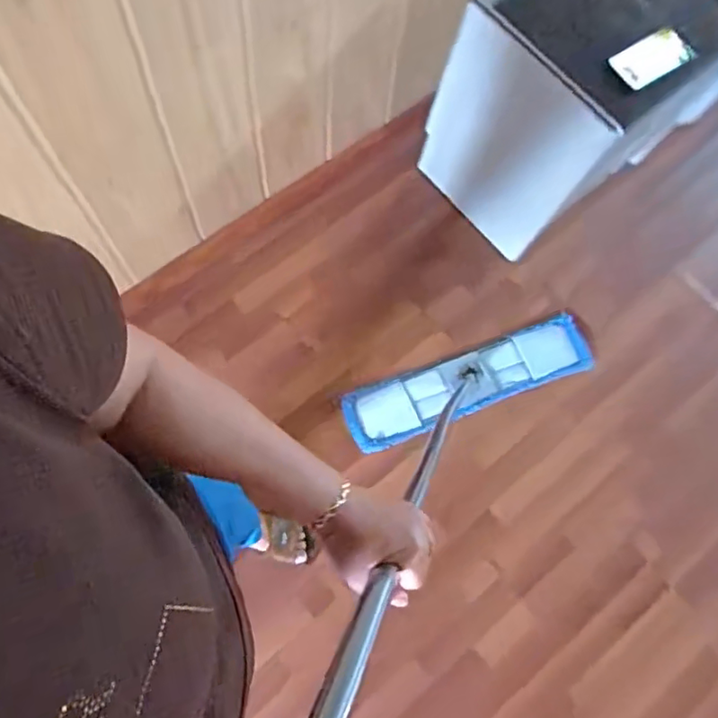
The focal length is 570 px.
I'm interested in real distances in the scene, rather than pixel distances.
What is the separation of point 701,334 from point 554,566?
0.683 m

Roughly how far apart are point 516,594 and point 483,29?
115.5 cm

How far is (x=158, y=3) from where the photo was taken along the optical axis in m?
0.891

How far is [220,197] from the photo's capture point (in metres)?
1.216

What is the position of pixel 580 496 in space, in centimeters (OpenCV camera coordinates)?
(49.5, 31.4, 133.2)

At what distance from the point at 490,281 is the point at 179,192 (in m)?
0.780

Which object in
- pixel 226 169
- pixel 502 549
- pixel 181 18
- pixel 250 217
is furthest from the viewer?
pixel 250 217

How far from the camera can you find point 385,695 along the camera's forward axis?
3.840 ft

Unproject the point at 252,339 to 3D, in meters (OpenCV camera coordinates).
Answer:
(-0.261, -0.047, 1.350)

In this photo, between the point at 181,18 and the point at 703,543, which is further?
the point at 703,543

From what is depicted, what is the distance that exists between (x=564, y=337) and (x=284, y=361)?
0.672 m

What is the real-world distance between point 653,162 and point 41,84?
1.423 metres

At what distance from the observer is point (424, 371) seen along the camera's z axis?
4.473 feet

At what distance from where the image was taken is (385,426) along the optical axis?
131.3 centimetres

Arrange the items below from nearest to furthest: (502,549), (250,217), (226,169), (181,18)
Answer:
(181,18), (226,169), (502,549), (250,217)

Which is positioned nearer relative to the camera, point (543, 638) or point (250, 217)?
point (543, 638)

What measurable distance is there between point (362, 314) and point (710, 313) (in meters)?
0.858

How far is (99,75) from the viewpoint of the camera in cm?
96.8

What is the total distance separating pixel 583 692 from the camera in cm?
122.5

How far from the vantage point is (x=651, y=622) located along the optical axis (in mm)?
1278

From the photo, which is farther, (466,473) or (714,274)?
(714,274)

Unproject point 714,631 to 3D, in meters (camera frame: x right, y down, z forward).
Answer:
(0.751, 0.582, 1.272)

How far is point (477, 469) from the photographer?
4.440ft
